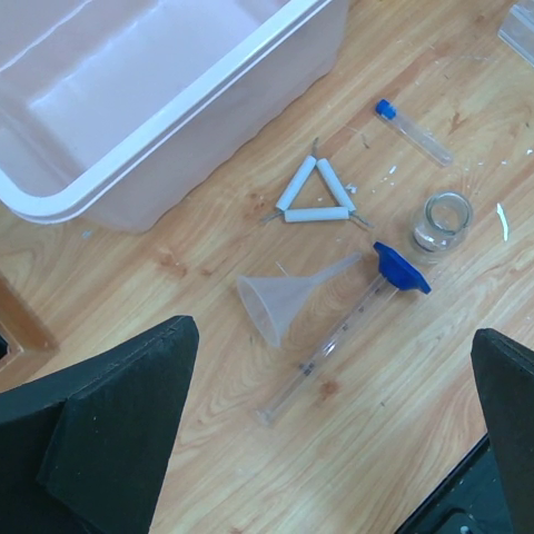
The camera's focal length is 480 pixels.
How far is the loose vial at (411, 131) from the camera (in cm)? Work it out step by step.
Physical size ~ 8.3 cm
Endpoints: (377, 104), (451, 162)
Size in the image = sqrt((451 - 377)**2 + (162 - 104)**2) = 94 px
Distance from the camera = focal length * physical size / size in the image = 480 * 8.3 / 94 = 42.4 cm
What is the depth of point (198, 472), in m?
0.381
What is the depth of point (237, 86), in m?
0.316
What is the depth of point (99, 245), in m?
0.412
